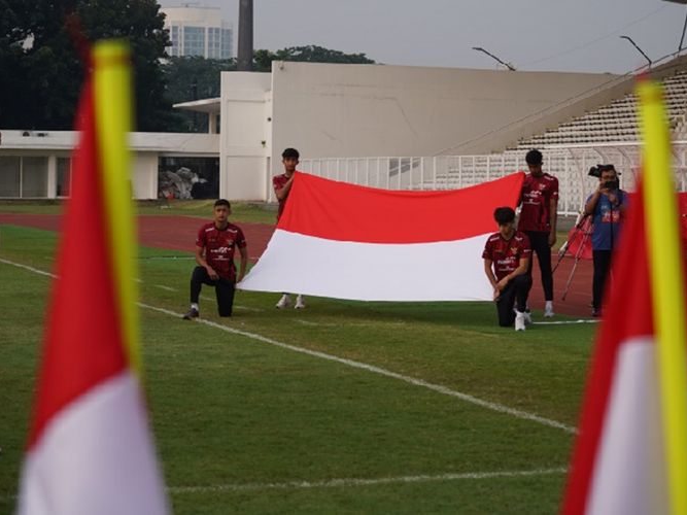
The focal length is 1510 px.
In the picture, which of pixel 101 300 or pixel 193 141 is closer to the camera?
pixel 101 300

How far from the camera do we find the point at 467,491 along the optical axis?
7146mm

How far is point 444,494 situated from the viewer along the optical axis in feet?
23.2

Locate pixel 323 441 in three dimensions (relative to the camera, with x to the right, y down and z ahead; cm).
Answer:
(-11, 102, 841)

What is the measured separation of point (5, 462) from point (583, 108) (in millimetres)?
51101

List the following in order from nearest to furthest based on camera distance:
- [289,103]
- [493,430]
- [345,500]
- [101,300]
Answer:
[101,300]
[345,500]
[493,430]
[289,103]

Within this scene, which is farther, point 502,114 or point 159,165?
point 159,165

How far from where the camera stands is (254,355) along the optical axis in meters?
12.3

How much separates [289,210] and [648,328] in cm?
1428

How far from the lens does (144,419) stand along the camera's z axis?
232cm

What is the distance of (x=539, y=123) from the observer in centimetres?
5656

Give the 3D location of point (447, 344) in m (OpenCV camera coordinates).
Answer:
(0.92, 0.77, 13.31)

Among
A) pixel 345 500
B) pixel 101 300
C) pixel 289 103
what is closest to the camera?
pixel 101 300

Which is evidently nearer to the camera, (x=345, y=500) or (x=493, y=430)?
(x=345, y=500)

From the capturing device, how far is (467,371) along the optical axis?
11456 millimetres

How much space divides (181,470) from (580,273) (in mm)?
16259

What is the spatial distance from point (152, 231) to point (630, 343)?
35009 millimetres

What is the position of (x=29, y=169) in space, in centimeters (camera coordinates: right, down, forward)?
(-1385, -388, 6676)

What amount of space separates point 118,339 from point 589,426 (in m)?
0.81

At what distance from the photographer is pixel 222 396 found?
10.1 meters

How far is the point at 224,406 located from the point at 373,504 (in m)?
2.91

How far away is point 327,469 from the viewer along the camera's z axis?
763cm

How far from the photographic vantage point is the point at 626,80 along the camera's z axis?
59069 millimetres
